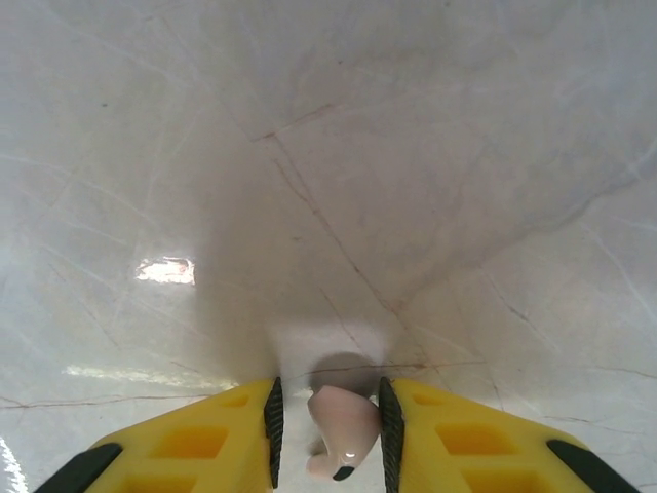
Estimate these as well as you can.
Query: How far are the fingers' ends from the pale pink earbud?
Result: around 0.9 centimeters
